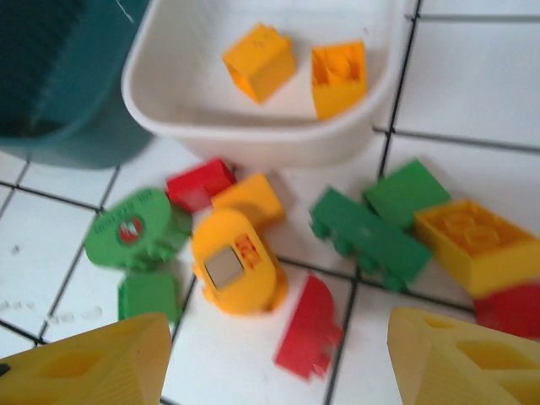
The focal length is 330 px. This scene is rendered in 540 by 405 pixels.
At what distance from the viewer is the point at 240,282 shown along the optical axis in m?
0.18

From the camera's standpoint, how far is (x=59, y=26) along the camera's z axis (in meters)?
0.33

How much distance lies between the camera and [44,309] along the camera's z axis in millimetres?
241

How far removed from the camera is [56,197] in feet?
0.91

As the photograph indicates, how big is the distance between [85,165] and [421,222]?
236mm

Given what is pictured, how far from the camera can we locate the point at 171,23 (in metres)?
0.24

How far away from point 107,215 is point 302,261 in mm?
129

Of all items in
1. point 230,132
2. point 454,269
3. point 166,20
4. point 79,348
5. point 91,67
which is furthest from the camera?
point 91,67

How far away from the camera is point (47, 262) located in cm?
25.5

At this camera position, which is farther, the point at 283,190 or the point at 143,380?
the point at 283,190

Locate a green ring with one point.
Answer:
(130, 231)

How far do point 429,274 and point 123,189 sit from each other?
223mm

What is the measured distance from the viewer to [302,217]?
0.705 ft

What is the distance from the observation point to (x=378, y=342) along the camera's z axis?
0.18 m

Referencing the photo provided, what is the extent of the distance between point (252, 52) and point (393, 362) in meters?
0.21

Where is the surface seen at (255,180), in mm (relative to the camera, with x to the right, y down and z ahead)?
(-9, -16, 213)

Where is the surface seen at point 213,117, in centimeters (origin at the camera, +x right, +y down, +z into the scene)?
(-4.4, -6.9, 25.9)

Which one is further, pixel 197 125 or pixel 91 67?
pixel 91 67
